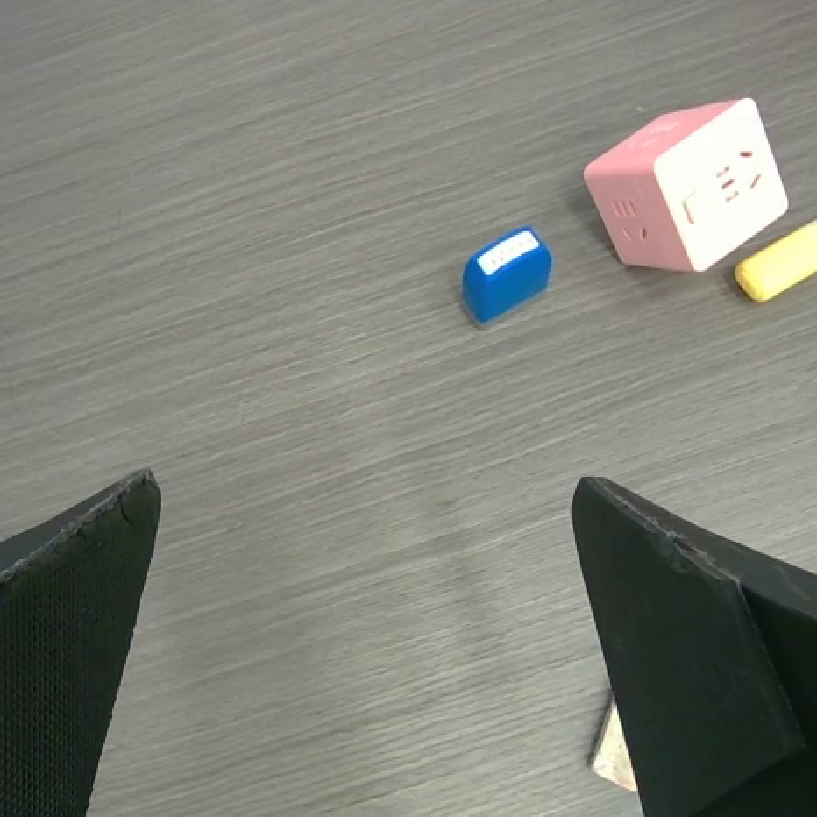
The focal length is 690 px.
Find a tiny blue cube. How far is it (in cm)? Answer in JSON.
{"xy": [509, 272], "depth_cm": 32.9}
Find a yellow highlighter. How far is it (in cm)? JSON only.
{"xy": [800, 255], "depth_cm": 34.6}
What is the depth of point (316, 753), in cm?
31.4
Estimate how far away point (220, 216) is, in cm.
41.4
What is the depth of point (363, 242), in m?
0.397
